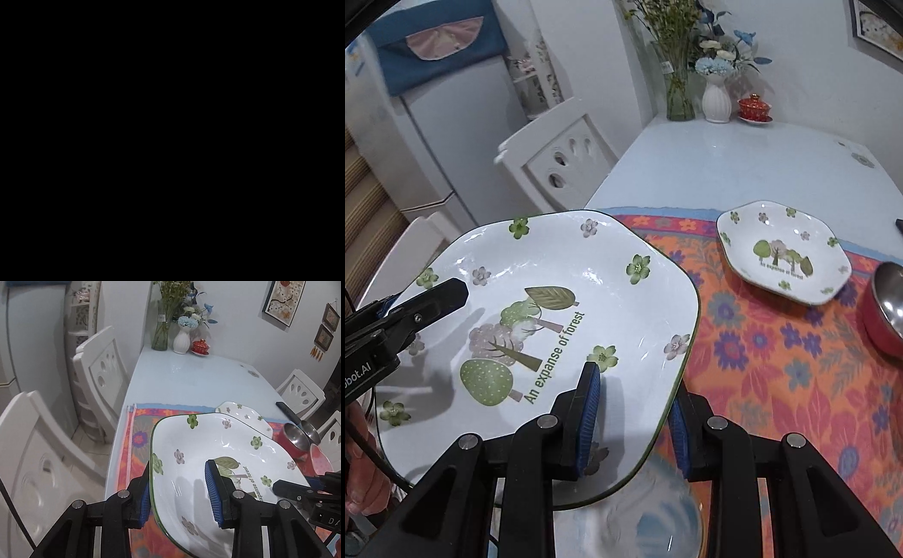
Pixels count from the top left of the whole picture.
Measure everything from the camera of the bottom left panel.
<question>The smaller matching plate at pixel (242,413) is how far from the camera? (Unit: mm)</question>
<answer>Estimated at 477mm.</answer>
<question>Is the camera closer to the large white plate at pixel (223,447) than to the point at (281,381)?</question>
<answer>Yes</answer>
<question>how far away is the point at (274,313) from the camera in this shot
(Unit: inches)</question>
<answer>27.3in.</answer>
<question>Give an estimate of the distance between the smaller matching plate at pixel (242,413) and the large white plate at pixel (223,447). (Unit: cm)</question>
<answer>approx 34.5cm</answer>
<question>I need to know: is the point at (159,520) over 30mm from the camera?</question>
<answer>Yes</answer>
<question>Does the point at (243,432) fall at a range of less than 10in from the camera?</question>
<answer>Yes</answer>
